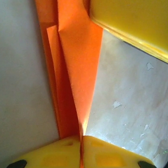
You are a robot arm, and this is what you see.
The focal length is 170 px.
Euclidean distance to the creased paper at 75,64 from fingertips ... 0.05m
